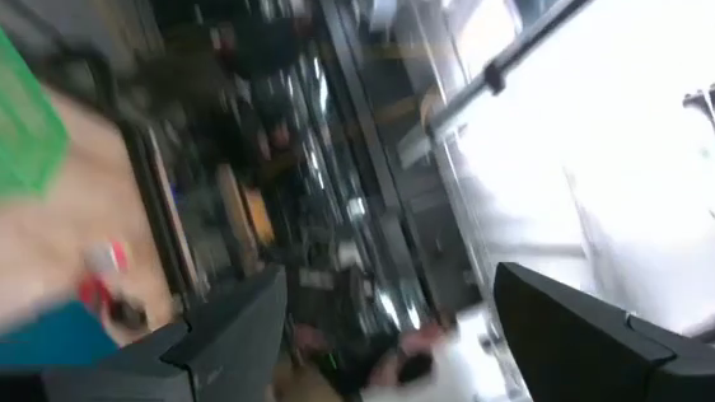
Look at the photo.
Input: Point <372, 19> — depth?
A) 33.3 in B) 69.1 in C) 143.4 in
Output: C
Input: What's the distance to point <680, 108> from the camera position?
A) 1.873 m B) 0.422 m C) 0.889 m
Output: A
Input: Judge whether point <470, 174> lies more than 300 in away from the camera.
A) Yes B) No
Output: B
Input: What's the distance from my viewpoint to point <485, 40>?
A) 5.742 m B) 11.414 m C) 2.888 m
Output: C
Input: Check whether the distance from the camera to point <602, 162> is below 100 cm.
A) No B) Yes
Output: A
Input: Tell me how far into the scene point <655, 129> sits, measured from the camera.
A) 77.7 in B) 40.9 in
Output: A
